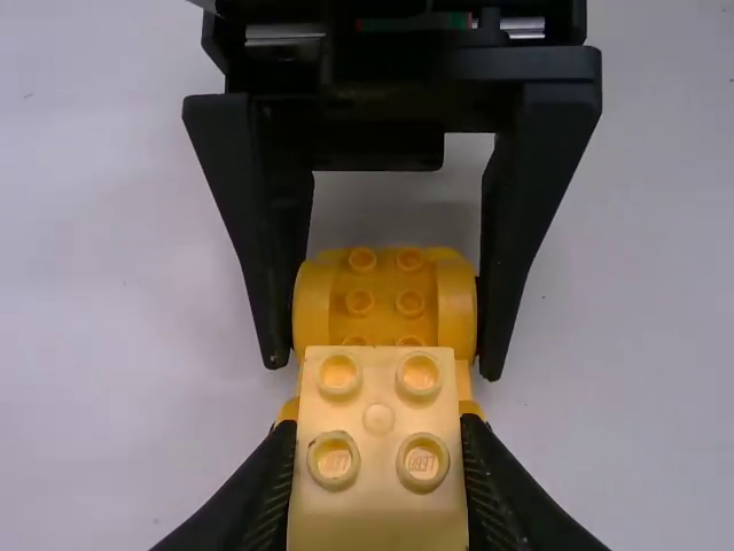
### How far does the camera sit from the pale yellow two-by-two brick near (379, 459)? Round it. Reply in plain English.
It's 8cm away.

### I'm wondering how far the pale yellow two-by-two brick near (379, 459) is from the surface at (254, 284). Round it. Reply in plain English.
Somewhere around 7cm.

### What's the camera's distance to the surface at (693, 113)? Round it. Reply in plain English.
It's about 21cm away.

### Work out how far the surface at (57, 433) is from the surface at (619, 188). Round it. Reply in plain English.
About 23cm apart.

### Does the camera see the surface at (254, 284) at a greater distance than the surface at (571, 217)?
Nope.

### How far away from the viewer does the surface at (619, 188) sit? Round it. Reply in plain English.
That's 19cm.

